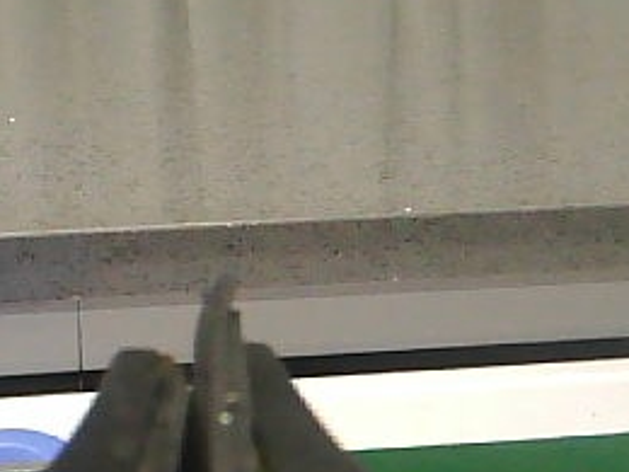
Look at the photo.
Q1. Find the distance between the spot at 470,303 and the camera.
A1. It's 665 mm away.

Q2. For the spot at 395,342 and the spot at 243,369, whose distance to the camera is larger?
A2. I think the spot at 395,342.

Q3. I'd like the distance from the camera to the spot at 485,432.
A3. Roughly 616 mm.

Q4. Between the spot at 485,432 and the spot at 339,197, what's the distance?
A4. Somewhere around 144 mm.

